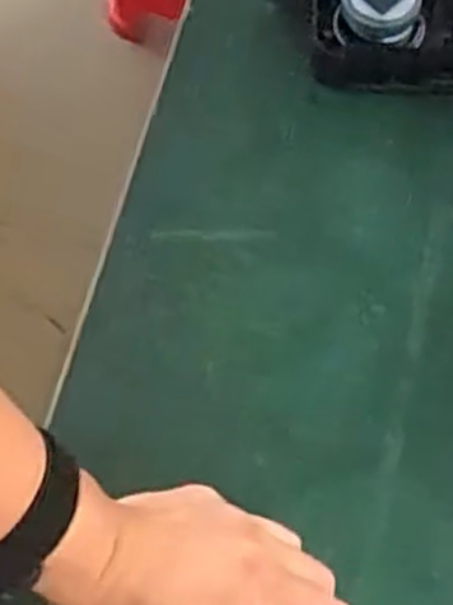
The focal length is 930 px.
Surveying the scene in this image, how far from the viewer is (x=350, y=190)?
0.63 metres

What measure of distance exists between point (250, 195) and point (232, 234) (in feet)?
0.11

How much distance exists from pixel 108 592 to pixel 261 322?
25.5 cm

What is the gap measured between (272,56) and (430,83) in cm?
11.2

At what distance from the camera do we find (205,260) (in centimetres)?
61.9

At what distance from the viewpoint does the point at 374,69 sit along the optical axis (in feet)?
2.15

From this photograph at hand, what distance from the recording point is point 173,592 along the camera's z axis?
1.247 ft

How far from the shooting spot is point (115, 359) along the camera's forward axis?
59.7cm

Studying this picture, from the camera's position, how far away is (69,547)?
38.1 centimetres

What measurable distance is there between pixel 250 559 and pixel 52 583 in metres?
0.08

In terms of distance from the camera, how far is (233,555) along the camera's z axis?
40.4cm

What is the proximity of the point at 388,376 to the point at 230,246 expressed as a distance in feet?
0.44

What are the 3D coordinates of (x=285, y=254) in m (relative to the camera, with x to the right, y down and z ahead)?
(0.040, -0.031, 0.617)

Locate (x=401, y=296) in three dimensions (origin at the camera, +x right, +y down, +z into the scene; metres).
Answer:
(0.113, -0.004, 0.595)

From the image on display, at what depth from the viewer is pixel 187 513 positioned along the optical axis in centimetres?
42.8

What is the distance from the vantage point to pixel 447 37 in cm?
64.0

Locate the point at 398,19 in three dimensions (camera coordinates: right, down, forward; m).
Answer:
(0.116, -0.187, 0.636)

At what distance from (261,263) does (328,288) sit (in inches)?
1.89
